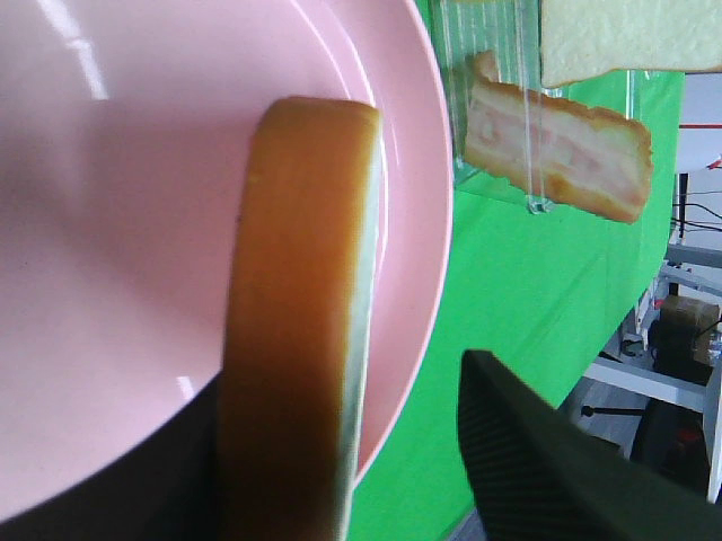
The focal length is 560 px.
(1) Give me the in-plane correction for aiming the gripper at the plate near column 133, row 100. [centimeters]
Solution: left 5.8, then up 5.6
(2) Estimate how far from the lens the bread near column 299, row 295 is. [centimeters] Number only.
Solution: 7.1
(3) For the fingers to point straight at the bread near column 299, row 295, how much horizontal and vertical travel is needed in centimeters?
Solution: left 0.8, then up 4.1
